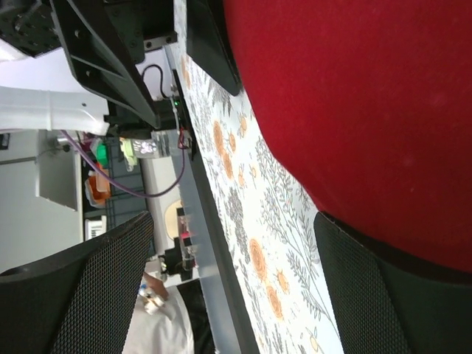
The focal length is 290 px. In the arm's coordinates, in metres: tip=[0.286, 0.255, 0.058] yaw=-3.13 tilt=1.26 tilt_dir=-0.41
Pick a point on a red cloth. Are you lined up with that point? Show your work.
Red cloth: pixel (358, 85)
Going straight down, the gripper lands at: (310, 202)
Offset right in the image ≈ 0.034 m
Offset up in the image ≈ 0.070 m
Image right, in the arm's axes = (cos(yaw), sin(yaw)) = (cos(-3.13), sin(-3.13)) = (-1.000, -0.012)
Image up, in the arm's axes = (-sin(yaw), cos(yaw)) = (0.012, -1.000)
Move = offset right × image right + offset up × image up = 0.034 × (-1.000, -0.012) + 0.070 × (0.012, -1.000) = (-0.033, -0.070) m
Target = tip + move = (0.286, 0.255) + (-0.033, -0.070) = (0.253, 0.185) m
Distance to move = √((-0.033)² + (-0.070)²) = 0.077 m
Lined up (within 0.02 m)? 0.077 ≥ 0.02, so no
